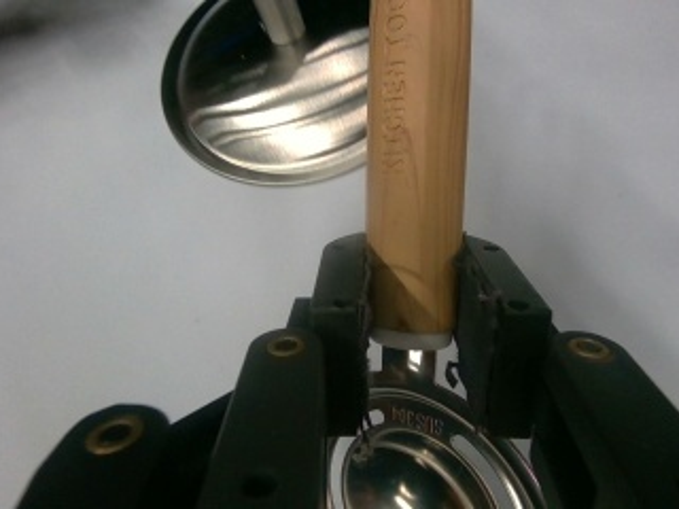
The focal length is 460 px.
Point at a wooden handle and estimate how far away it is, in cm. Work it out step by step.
Position in the image: (419, 60)
Edge pixels: (368, 173), (464, 175)
Apparent span = sqrt((464 - 368)^2 + (175 - 173)^2) = 96 px
Real span ≈ 2.0 cm
Depth = focal length * real span / apparent span = 460 * 2.0 / 96 = 9.6 cm
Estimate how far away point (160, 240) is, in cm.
21.4
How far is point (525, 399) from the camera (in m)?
0.08
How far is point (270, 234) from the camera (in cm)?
20.6
